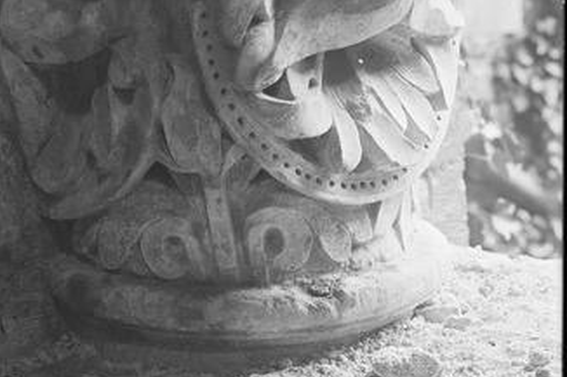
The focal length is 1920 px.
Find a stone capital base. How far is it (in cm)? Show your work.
Pixel: (247, 306)
Edge pixels: (66, 320), (439, 285)
Apparent size = √((439 − 66)² + (320 − 285)²) = 375 px
Real size ≈ 26.0 cm
Depth = focal length × real size / apparent size = 1920 × 26.0 / 375 = 133.1 cm
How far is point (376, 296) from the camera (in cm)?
136.2
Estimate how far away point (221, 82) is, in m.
1.312
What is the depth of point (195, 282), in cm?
134.0
